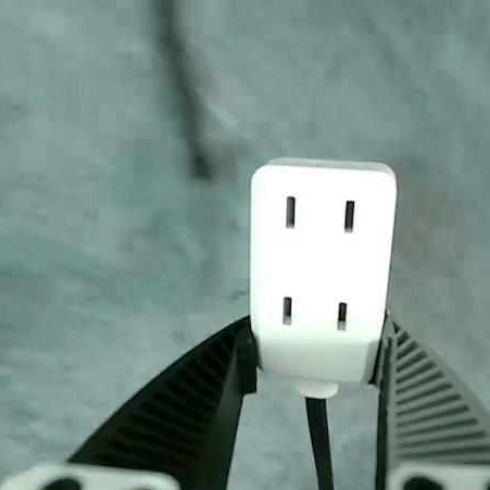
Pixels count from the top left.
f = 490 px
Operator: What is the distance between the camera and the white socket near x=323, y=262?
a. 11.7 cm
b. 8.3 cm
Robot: a.
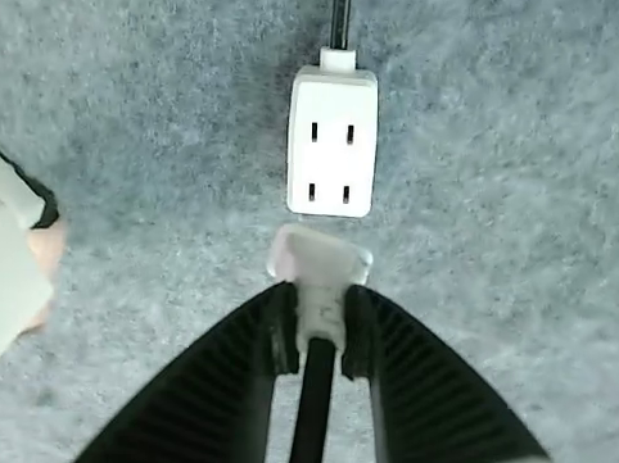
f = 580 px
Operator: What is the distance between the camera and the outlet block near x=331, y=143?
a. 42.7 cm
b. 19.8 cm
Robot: b.
